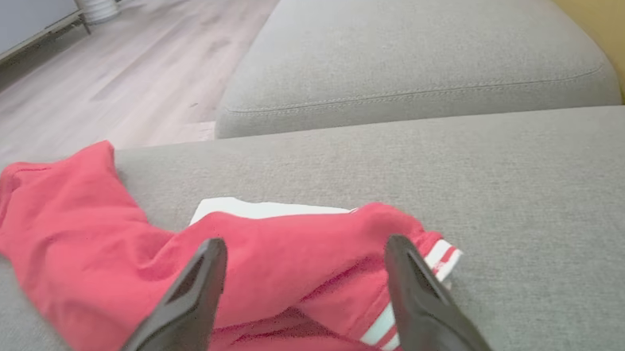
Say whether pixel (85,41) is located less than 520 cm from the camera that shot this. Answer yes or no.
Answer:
Yes
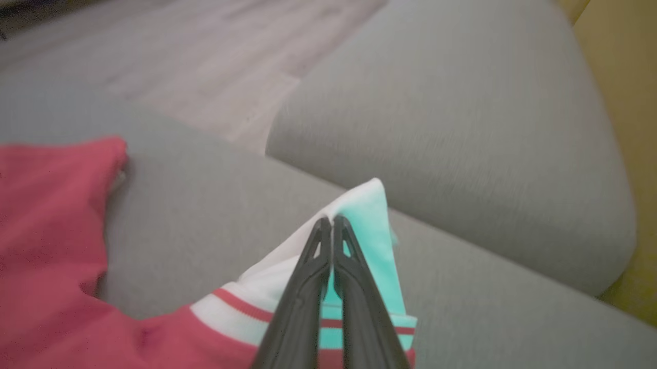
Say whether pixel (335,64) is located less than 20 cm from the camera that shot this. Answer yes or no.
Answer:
No
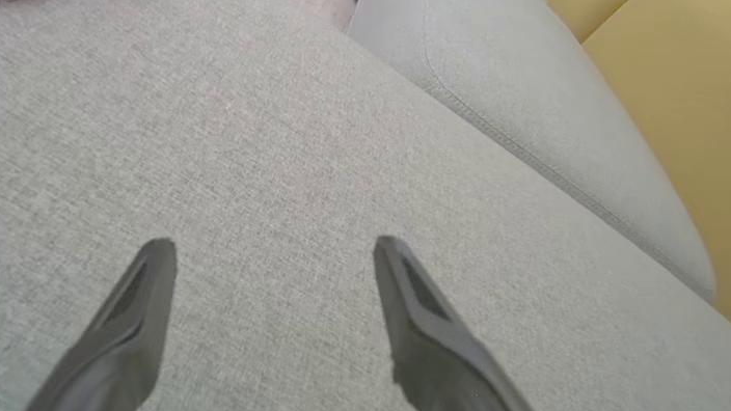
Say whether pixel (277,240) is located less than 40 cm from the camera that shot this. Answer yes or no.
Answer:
Yes
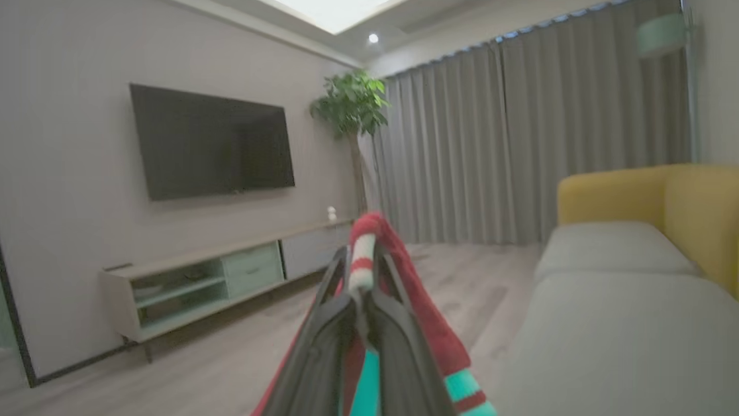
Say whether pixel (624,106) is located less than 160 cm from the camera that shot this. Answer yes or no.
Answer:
No
